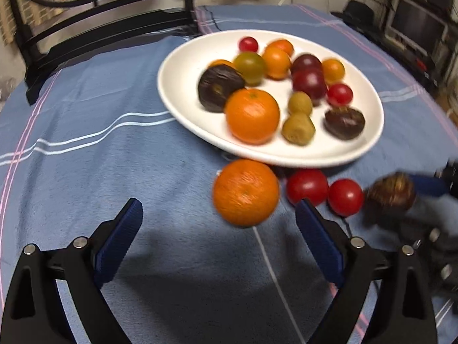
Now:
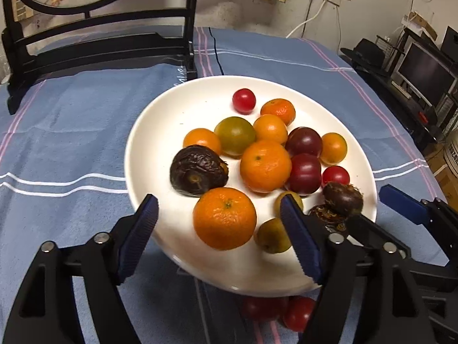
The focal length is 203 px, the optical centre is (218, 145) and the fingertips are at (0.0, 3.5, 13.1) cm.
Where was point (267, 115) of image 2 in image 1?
[271, 48]
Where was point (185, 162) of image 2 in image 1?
[208, 76]
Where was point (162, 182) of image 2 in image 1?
[190, 105]
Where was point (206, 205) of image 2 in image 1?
[233, 101]
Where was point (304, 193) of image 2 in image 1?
[313, 97]
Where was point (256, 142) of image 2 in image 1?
[265, 69]
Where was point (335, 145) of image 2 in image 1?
[333, 67]
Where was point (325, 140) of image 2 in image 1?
[324, 64]
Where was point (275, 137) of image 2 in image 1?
[280, 63]
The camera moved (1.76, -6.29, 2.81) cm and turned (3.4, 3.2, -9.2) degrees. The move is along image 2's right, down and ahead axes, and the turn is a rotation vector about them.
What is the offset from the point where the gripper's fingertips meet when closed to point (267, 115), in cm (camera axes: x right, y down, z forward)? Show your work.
In image 1: (271, 48)
Lens distortion: too large to triangulate
Depth ≈ 20.3 cm
Right of the camera ≈ 5.1 cm
Down from the camera ≈ -3.1 cm
From the fingertips = (right, down, depth) − fingertips = (5.1, -3.1, 20.3) − (0.0, 3.5, 13.1) = (5.1, -6.6, 7.2) cm
Is that point where the fingertips would close? no
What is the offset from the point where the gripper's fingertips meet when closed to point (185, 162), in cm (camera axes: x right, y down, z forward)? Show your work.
In image 1: (208, 76)
Lens distortion: small
Corrected for the turn = (208, 76) rotated by (-3.4, -3.2, 9.2) degrees = (207, 87)
Shift in y = 87 − 162 = -75 px
Pixels from centre = 87 − 145 = -58 px
Depth = (focal length × move down − pixels from centre × move ahead) ÷ shift = (203 × (-6.29) − (-58) × 2.81) ÷ (-75) = (-1276.87 − (-162.98)) ÷ (-75) = -1113.89 ÷ (-75) = 14.9 cm
Right of the camera = (x − centre x) × depth ÷ focal length = (185 − 218) × 14.9 ÷ 203 = -2.4 cm
Down from the camera = (y − centre y) × depth ÷ focal length = (162 − 145) × 14.9 ÷ 203 = 1.2 cm
From the fingertips = (right, down, depth) − fingertips = (-2.4, 1.2, 14.9) − (0.0, 3.5, 13.1) = (-2.4, -2.3, 1.8) cm
Is that point where the fingertips would close? no
